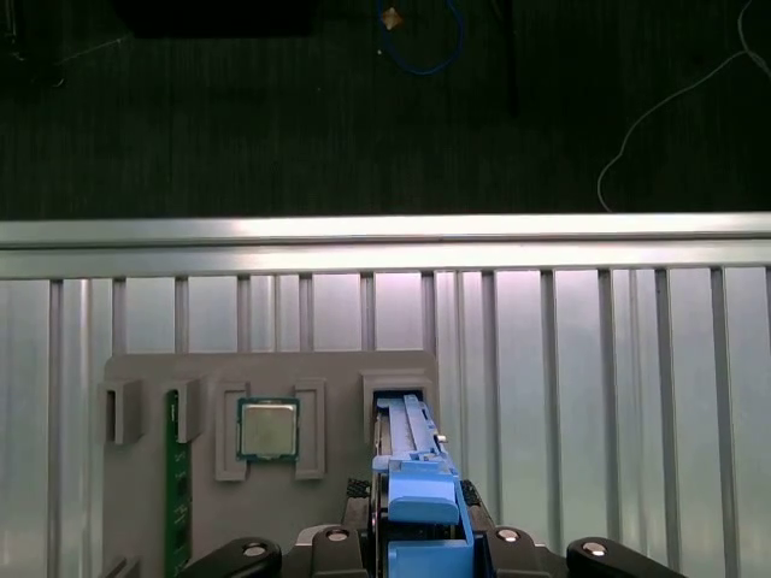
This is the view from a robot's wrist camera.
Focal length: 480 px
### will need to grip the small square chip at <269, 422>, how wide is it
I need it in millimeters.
35

